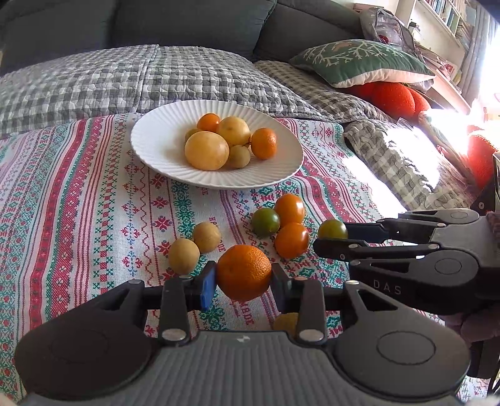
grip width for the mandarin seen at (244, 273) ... 3cm
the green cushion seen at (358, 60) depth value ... 45cm
